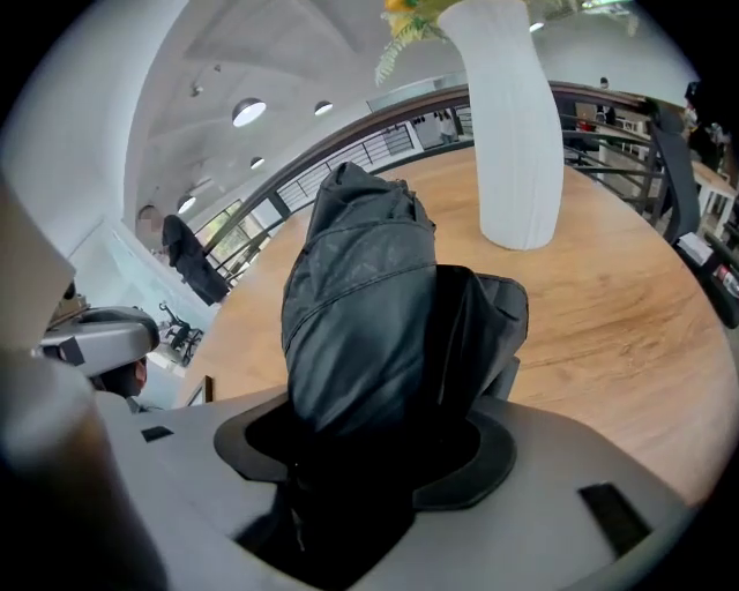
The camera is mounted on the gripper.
In the real scene, the umbrella at pixel <358, 312> and pixel <450, 257> are separated by 7.2 in, point to point.
From the viewpoint of this photo, the umbrella at pixel <358, 312> is 3.5 in away.
The distance from the camera to pixel <380, 147> is 165.5 in.
Of the two, pixel <413, 359> and pixel <217, 299>, the farther is pixel <217, 299>.
Seen from the camera, pixel <450, 257> lies at a depth of 8.6 in.
The estimated depth of pixel <434, 179> from the camera is 15.8 in.
The picture puts pixel <320, 427> at a depth of 3.4 in.
A string stretched from pixel <217, 299> to pixel <413, 359> would measure 72.7 in.
